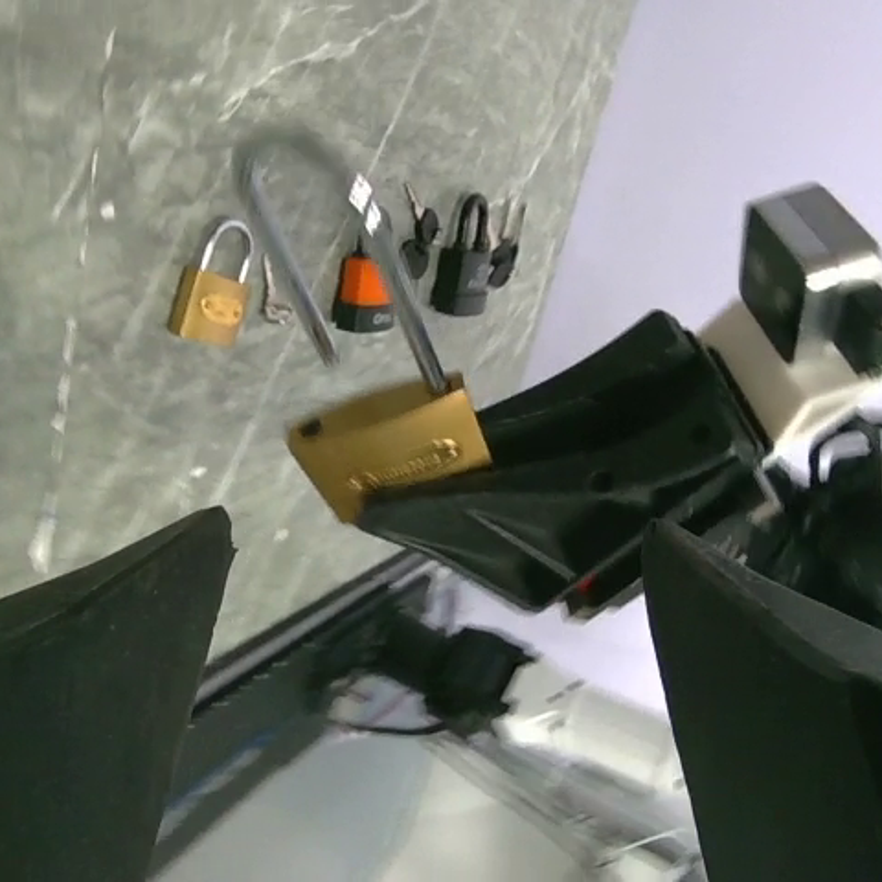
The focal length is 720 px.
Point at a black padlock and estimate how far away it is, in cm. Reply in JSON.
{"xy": [460, 289], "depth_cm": 52.7}
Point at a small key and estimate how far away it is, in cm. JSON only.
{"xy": [427, 225], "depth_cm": 48.3}
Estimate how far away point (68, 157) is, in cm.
24.7
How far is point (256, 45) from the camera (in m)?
0.304
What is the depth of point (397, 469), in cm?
22.5
